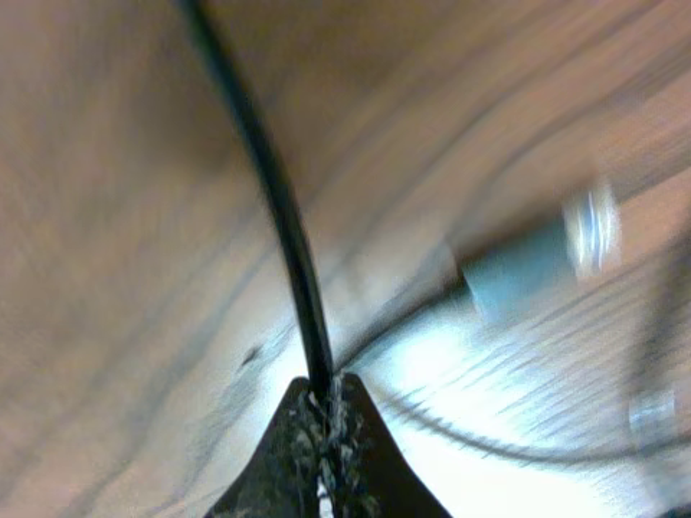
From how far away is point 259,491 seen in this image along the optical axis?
0.061 meters

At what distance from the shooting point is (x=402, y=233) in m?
0.128

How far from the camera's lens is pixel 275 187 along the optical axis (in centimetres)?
12.1

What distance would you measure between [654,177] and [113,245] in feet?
0.480

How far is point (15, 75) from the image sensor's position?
0.372 feet

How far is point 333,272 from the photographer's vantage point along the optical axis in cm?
13.1

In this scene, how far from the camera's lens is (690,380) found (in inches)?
5.66

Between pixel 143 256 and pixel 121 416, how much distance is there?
0.186 feet

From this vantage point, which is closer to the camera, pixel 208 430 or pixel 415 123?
pixel 415 123

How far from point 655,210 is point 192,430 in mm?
150

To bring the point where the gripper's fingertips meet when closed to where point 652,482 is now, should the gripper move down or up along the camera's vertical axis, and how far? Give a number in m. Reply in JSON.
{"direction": "down", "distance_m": 0.038}

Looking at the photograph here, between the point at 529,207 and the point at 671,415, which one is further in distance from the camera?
the point at 671,415

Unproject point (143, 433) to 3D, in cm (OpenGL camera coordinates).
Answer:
(-6.6, -5.7, -14.9)

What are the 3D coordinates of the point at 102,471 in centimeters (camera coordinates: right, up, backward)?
(-8.3, -7.2, -15.4)

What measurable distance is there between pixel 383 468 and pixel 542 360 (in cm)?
9.3

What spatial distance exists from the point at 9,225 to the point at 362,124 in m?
0.103

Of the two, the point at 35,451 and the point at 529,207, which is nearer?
the point at 529,207

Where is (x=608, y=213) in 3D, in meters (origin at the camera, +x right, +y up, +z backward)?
(0.069, 0.012, -0.127)

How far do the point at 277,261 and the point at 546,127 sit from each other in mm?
78

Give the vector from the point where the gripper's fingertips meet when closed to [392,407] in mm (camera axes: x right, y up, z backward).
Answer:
(20, -12, -51)

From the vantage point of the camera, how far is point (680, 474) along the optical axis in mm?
155

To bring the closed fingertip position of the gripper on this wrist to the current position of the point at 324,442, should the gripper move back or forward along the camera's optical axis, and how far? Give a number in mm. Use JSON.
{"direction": "back", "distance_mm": 23}

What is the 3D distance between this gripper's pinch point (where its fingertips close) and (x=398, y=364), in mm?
51

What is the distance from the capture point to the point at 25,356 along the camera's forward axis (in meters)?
0.139

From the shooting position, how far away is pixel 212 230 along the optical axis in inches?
5.01
